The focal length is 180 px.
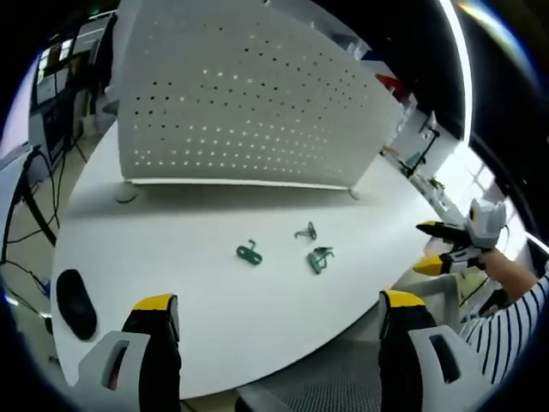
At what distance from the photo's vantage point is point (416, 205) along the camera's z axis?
1.047m

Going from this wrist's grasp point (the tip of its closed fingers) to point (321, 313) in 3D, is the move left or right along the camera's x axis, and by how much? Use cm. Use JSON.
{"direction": "right", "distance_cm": 7.8}

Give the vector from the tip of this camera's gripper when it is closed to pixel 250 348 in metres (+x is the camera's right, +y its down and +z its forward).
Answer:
(-0.032, 0.136, 0.069)

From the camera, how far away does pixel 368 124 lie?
42.4cm

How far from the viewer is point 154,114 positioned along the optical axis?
0.220 metres

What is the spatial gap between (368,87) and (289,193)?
350mm

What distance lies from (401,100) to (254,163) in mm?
4631

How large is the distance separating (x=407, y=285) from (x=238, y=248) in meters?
0.421

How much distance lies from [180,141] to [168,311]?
299 millimetres

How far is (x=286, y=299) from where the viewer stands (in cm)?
26.9

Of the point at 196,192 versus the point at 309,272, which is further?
the point at 196,192

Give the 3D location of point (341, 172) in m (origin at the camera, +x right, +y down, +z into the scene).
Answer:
(0.210, -0.120, 0.555)

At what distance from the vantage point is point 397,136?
143.96 inches

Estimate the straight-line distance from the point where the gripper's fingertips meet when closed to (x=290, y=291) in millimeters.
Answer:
180

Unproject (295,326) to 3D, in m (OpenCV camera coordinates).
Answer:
(0.029, 0.179, 0.239)

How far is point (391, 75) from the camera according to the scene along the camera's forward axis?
254.9cm

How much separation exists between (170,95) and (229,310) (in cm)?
33.9

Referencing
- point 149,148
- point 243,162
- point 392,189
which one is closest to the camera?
point 149,148

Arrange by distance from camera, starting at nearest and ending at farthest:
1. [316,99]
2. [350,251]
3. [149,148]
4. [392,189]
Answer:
[149,148]
[316,99]
[350,251]
[392,189]

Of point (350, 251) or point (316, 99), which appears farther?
point (350, 251)

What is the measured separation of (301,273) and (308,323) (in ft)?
0.308

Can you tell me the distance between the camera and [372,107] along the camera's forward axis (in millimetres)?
380

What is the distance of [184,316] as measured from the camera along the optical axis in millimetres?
190

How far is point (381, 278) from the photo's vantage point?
38.2 cm

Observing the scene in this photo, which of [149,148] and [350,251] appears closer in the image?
[149,148]

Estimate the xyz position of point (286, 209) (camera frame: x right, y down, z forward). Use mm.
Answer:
(23, -1, 424)

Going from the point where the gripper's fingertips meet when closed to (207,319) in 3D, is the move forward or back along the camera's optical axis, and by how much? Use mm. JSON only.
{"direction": "forward", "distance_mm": 76}
